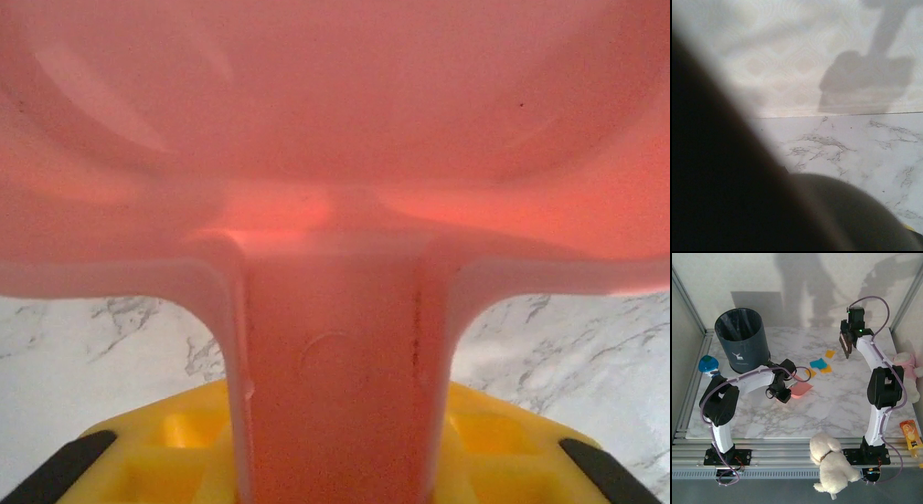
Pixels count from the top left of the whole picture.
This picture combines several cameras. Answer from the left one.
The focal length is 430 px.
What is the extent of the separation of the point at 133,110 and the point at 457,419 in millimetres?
78

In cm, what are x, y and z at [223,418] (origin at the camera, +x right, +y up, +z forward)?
(-1.8, -2.7, 7.1)

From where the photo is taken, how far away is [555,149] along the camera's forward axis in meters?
0.076

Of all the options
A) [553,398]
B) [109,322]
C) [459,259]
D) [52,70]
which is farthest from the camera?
[553,398]

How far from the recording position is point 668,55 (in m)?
0.069

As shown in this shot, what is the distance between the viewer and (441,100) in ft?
0.256

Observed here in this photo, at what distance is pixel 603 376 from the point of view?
0.141 meters

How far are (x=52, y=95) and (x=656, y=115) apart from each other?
0.334ft

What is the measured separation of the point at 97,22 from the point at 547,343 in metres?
0.139

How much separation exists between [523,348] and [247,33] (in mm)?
116

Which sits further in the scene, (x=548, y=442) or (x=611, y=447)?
(x=611, y=447)

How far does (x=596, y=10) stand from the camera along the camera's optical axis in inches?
2.90

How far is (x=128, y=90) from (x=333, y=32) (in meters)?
0.038

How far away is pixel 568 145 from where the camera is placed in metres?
0.075

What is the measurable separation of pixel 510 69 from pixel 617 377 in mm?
116

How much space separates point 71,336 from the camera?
0.120 m

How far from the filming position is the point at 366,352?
5.3 centimetres

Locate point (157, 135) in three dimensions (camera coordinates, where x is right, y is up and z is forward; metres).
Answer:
(-0.032, 0.021, 0.078)

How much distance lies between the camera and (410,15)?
0.074m

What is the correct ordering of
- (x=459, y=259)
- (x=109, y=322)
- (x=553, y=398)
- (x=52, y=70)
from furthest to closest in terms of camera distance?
(x=553, y=398) > (x=109, y=322) > (x=52, y=70) > (x=459, y=259)

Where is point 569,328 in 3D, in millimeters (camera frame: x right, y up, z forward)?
(72, -23, 131)

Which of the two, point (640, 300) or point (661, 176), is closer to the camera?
point (661, 176)

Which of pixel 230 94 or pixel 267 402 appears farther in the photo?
pixel 230 94
